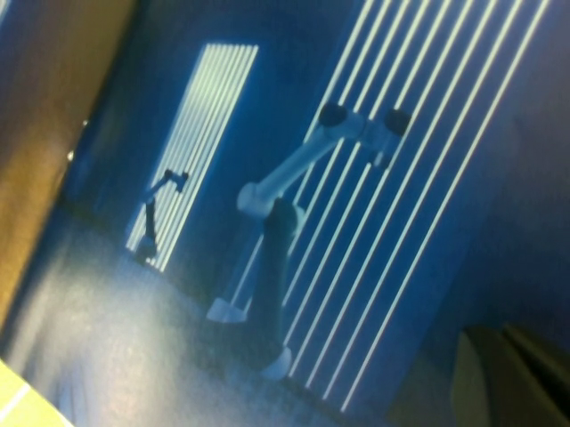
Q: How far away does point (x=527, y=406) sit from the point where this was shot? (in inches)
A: ~3.3 in
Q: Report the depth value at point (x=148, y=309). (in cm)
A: ~15.7 cm
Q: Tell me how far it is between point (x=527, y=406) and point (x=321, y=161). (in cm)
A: ~7.4 cm
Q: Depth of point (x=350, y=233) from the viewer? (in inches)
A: ~5.2 in
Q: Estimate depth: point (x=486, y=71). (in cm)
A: ~12.1 cm
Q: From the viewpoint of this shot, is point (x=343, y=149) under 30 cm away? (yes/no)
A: yes
